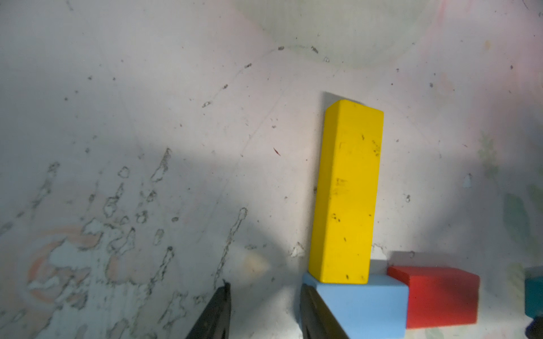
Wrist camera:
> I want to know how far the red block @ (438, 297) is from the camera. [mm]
114 mm
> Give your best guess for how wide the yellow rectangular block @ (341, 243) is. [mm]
32 mm
